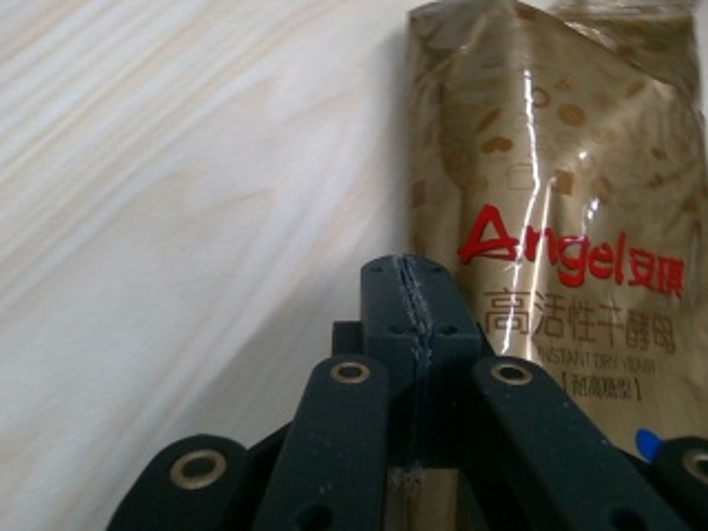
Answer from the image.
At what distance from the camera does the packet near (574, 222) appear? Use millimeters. 91 mm.
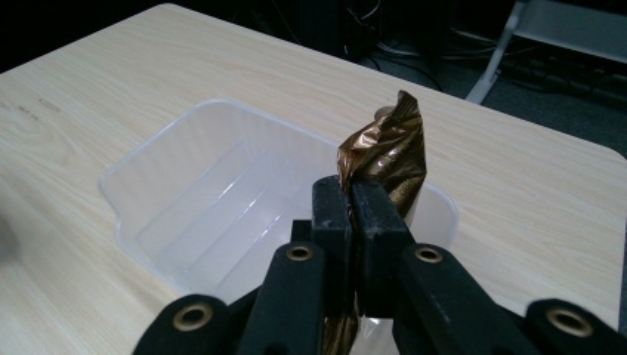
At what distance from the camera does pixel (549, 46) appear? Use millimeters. 1638 mm.
